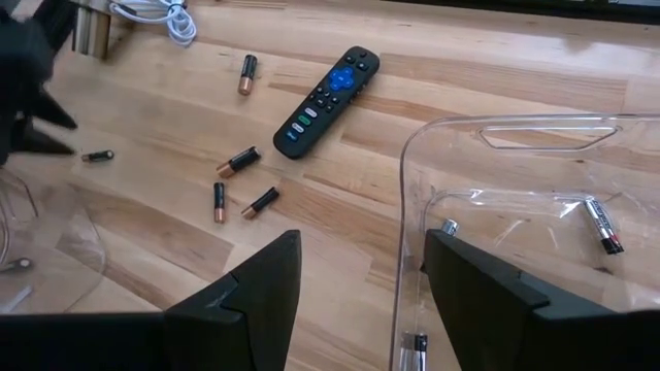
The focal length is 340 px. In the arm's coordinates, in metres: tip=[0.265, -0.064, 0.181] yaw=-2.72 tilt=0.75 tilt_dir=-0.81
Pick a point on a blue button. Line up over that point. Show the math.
Blue button: pixel (341, 78)
Where the gripper would land: (416, 281)
Offset right in the picture: about -0.058 m
Offset up in the picture: about 0.201 m
Picture right, in the arm's axes = (cos(yaw), sin(yaw)) = (cos(-2.72), sin(-2.72)) = (-0.912, -0.409)
Picture up, in the arm's axes = (-sin(yaw), cos(yaw)) = (0.409, -0.912)
Move = offset right * picture right + offset up * picture up = -0.058 * (-0.912, -0.409) + 0.201 * (0.409, -0.912) = (0.135, -0.160) m
Target = tip + move = (0.265, -0.064) + (0.135, -0.160) = (0.400, -0.224) m
Distance to move = sqrt(0.135^2 + (-0.160)^2) = 0.209 m
Lined up to begin with (within 0.02 m)? 0.209 >= 0.02, so no
